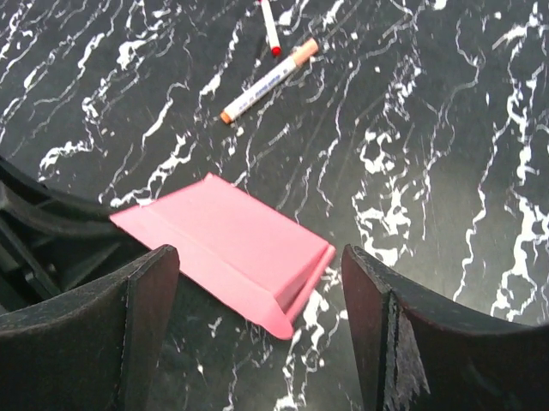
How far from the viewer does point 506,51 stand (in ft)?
1.118

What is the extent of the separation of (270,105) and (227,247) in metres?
0.175

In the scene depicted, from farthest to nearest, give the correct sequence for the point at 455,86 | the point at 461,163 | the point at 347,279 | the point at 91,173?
1. the point at 91,173
2. the point at 455,86
3. the point at 461,163
4. the point at 347,279

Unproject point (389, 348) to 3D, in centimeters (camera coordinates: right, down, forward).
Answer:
(2.7, 3.4, 8.8)

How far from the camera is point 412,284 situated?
9.7 centimetres

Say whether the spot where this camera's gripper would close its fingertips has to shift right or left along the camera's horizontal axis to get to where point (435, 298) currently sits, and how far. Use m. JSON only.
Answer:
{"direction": "right", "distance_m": 0.045}

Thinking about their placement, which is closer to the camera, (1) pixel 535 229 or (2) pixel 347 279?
(2) pixel 347 279

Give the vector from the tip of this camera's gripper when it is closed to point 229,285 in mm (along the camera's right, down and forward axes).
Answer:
(-21, 31, 81)

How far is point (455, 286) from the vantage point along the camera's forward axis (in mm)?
283

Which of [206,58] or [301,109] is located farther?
[206,58]

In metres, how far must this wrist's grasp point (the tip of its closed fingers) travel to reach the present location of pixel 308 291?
0.143

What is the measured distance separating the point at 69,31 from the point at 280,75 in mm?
295

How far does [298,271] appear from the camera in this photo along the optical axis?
0.257 meters

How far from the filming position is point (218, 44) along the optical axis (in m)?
0.411

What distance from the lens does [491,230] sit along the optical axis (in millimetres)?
291

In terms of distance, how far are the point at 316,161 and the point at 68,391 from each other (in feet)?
0.958

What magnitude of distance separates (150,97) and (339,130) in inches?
8.23

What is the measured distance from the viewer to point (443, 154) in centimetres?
32.0

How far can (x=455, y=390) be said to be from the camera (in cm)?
6.0

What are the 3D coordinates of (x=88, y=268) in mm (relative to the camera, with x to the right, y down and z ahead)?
(-123, 42, 246)

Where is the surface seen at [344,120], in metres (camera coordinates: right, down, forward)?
(0.065, -0.080, 0.349)

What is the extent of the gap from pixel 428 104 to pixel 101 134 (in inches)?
13.14

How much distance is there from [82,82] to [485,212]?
0.443 metres

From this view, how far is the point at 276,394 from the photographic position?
282mm

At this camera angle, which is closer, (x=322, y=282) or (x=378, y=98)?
(x=322, y=282)

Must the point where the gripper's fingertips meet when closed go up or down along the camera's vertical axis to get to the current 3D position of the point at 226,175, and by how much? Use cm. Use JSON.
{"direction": "up", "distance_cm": 4.7}

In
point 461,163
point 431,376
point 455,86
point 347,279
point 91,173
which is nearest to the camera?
point 431,376
